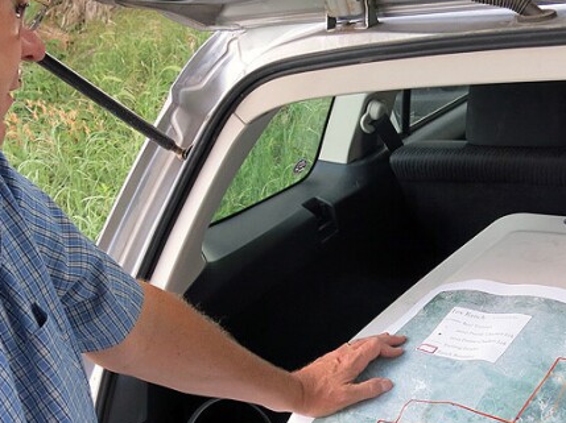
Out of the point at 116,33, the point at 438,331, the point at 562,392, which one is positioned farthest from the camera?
the point at 116,33

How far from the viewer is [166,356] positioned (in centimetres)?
115

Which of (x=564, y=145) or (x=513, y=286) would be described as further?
(x=564, y=145)

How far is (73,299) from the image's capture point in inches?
42.0

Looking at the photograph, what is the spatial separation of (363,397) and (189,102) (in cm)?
59

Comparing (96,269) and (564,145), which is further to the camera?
(564,145)

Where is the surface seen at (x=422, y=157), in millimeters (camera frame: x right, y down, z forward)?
(282, -108, 1774)

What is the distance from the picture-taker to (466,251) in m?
1.31

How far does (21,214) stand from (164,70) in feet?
8.60

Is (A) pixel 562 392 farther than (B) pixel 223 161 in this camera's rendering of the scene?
No

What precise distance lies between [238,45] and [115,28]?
7.53 feet

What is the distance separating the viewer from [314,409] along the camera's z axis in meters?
1.09

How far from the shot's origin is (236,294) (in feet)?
5.24

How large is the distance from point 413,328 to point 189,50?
277 cm

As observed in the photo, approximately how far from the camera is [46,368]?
3.00 feet

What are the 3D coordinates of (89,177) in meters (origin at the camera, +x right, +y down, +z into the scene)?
(-0.71, -0.12, 3.33)

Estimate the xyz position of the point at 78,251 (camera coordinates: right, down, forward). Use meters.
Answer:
(-0.24, 0.05, 1.07)

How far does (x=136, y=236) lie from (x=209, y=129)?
0.22 m

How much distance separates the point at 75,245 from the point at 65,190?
2.25 meters

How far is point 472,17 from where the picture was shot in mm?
1087

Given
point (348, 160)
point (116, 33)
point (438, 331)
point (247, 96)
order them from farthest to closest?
point (116, 33) → point (348, 160) → point (247, 96) → point (438, 331)

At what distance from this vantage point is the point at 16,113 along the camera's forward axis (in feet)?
11.6

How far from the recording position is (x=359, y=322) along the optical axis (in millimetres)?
1890
